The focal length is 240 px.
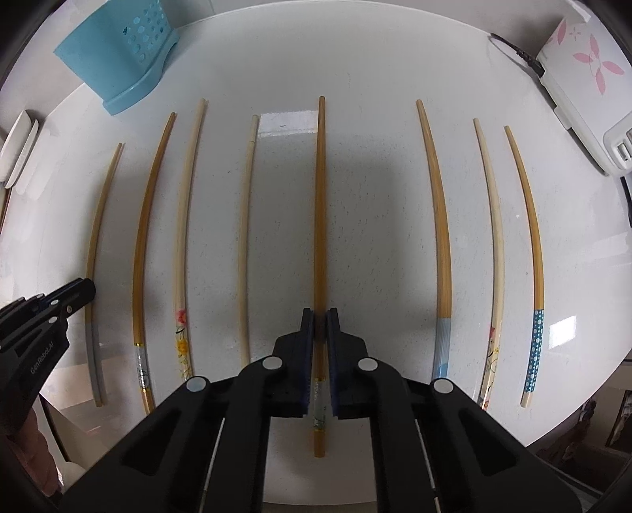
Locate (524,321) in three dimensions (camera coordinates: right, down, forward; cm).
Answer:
(14.8, 4.7, 12.6)

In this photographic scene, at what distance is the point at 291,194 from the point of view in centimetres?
14.2

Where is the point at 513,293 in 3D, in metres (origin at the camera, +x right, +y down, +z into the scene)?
(0.135, 0.026, 0.131)

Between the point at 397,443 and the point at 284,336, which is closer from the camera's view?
the point at 397,443

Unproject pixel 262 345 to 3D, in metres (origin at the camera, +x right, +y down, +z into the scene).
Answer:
(-0.033, 0.050, 0.127)

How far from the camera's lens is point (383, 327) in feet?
0.422

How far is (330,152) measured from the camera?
0.481ft

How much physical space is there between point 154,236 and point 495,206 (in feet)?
0.794

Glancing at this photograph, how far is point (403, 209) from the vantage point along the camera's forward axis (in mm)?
140

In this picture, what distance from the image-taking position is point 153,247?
0.449ft

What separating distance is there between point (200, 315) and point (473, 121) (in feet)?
0.831

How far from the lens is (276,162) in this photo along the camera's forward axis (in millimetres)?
146

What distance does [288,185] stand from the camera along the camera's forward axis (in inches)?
5.62

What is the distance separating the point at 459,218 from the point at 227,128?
0.173 meters

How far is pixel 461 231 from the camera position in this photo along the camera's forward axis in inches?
5.41

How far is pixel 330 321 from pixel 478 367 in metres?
0.107

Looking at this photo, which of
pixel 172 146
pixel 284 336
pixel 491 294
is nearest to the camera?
pixel 284 336

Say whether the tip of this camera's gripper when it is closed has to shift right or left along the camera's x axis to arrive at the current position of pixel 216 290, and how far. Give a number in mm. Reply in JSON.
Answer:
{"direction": "left", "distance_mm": 62}

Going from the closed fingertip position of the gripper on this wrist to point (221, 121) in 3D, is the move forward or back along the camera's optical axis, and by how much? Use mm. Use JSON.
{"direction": "forward", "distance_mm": 24}

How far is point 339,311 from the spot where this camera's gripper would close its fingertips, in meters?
0.011

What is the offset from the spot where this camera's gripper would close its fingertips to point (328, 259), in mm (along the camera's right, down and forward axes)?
(3, -35, 6)

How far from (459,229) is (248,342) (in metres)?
0.146

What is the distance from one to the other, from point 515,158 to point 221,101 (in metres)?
0.254

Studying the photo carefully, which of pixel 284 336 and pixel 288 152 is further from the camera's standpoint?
pixel 288 152

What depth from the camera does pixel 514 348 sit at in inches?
4.86

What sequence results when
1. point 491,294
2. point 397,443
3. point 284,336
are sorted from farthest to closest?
point 491,294, point 284,336, point 397,443

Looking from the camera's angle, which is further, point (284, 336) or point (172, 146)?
point (172, 146)
